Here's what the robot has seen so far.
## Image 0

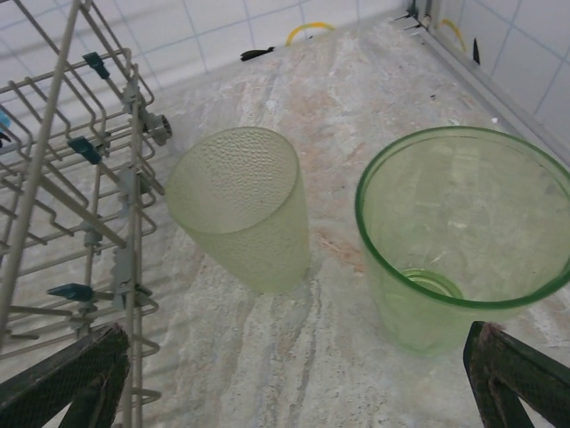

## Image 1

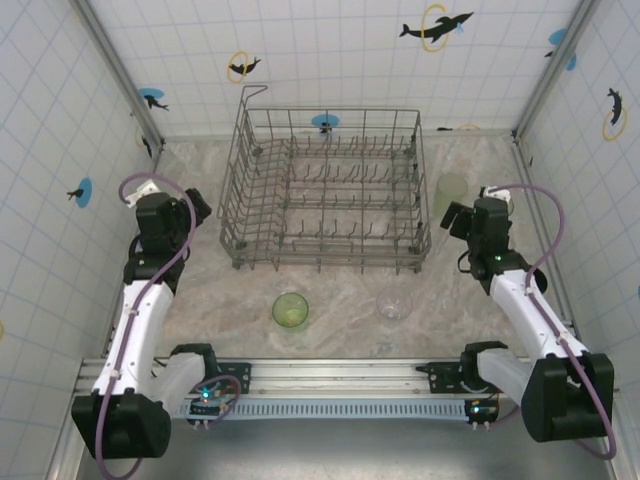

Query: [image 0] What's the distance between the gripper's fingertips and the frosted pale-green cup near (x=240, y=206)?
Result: It measures 18.3 cm.
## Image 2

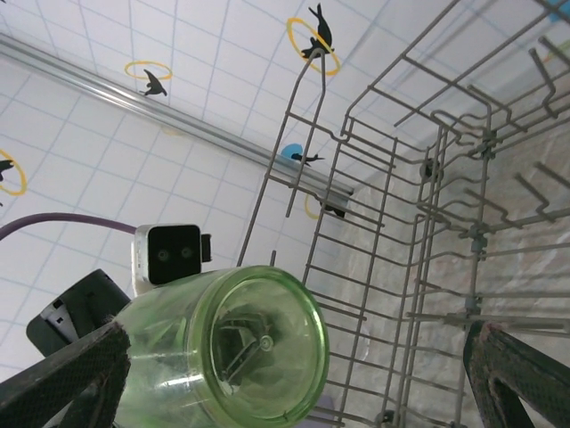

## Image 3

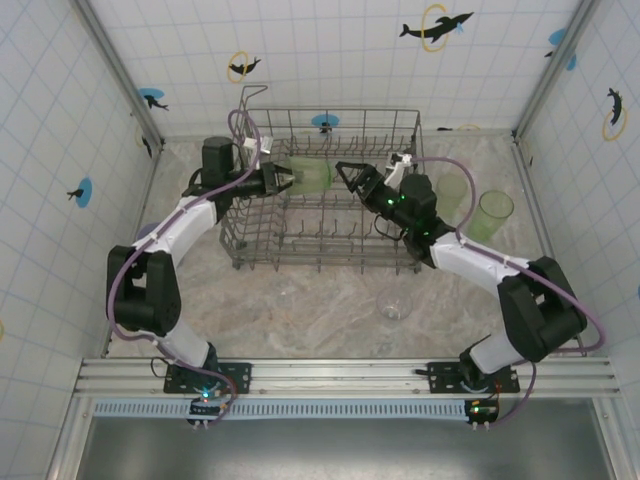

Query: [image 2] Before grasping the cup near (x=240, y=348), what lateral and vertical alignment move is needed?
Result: Translate 2.1 cm left and 3.6 cm down.
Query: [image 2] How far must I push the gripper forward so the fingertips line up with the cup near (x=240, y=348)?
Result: 3.1 cm in the pointing direction.
